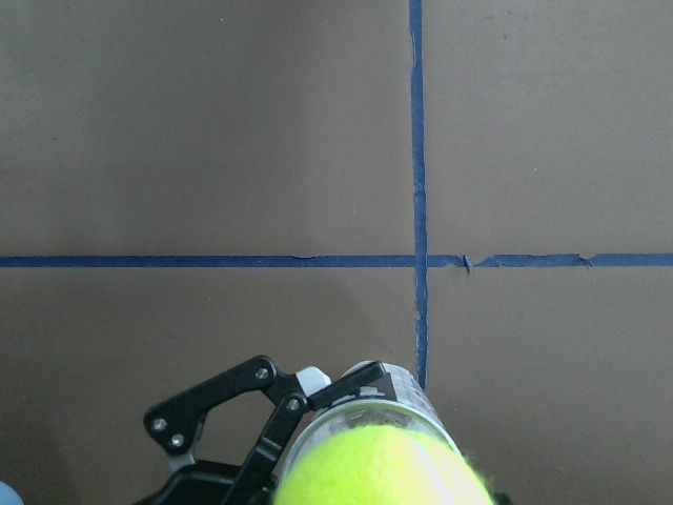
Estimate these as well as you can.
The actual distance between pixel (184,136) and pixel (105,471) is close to twenty-nine centimetres.
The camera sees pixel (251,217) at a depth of forty-one centimetres.
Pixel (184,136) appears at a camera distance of forty-two centimetres.
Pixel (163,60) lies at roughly forty-three centimetres from the camera.
